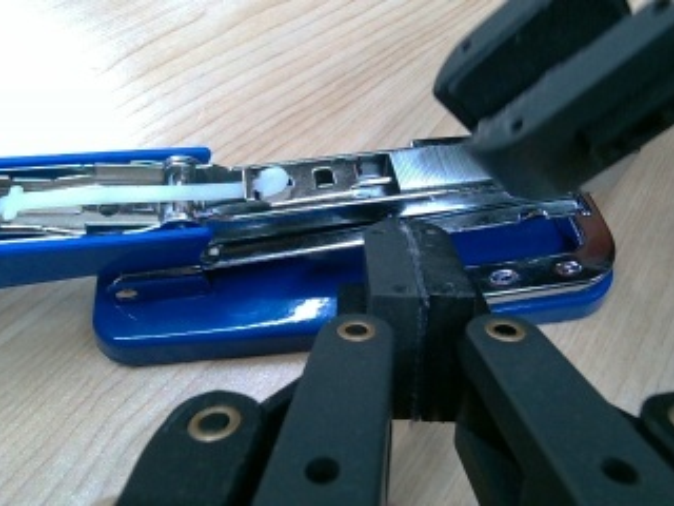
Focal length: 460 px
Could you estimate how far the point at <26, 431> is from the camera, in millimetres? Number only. 101
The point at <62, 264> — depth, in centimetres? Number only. 9.3
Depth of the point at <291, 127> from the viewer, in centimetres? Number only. 15.9
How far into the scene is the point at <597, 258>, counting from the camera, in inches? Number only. 4.5
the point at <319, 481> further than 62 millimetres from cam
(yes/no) no
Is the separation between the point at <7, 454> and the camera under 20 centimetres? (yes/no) yes
